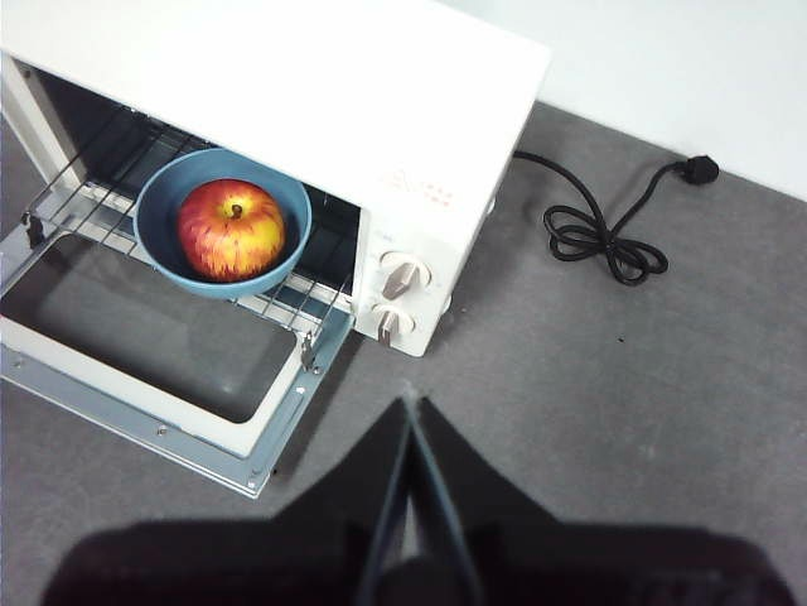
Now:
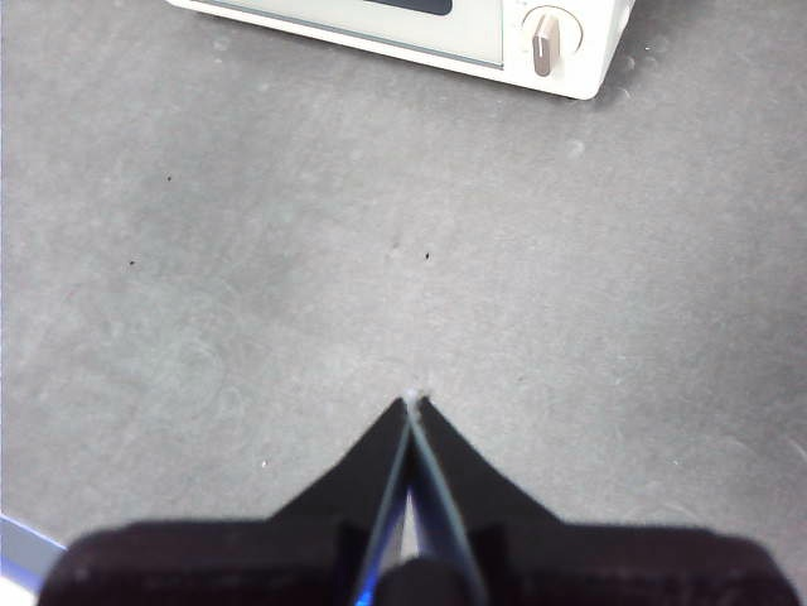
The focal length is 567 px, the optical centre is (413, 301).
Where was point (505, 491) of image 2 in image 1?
on the gripper
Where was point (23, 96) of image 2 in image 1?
out of view
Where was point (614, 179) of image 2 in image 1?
hidden
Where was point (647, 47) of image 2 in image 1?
[463, 308]
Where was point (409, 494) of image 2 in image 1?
on the gripper
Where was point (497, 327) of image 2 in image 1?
hidden
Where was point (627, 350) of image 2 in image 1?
hidden
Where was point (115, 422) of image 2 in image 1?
out of view
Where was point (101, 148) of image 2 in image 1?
out of view
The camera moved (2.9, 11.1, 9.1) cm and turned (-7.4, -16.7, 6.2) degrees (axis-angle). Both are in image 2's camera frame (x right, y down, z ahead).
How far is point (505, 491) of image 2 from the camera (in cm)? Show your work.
Match in image 1: it moves with the camera, so can't triangulate
Estimated depth ≈ 8.8 cm
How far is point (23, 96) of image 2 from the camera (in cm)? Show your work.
Match in image 1: out of view, so can't triangulate
Estimated depth ≈ 50.0 cm
